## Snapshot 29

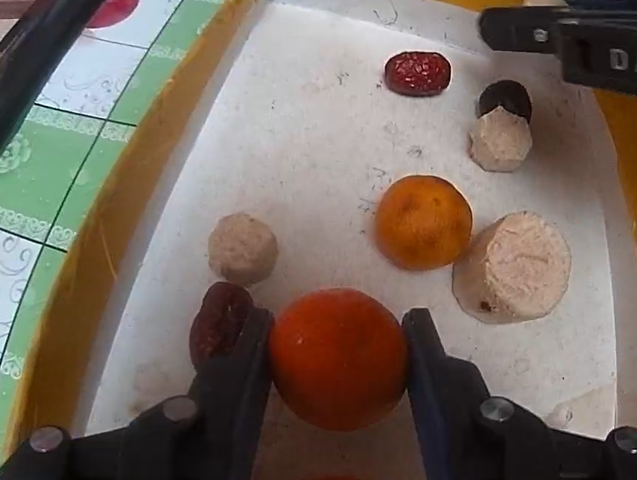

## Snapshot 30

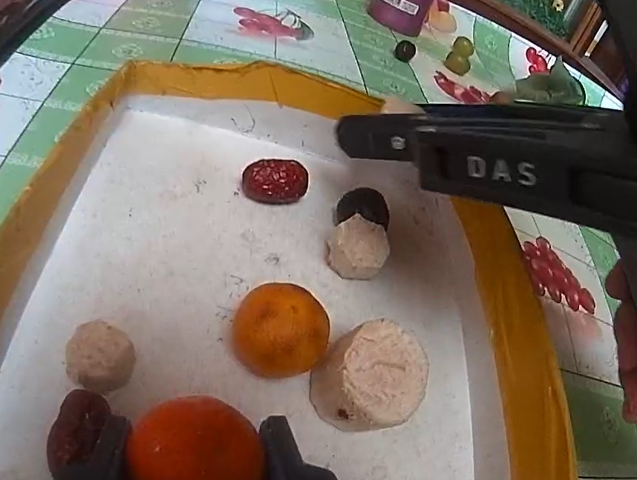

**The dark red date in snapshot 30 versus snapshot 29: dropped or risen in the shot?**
dropped

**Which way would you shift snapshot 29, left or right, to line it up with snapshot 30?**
left

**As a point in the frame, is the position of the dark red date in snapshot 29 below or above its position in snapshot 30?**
above

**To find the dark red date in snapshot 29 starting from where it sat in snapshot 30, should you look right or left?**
right

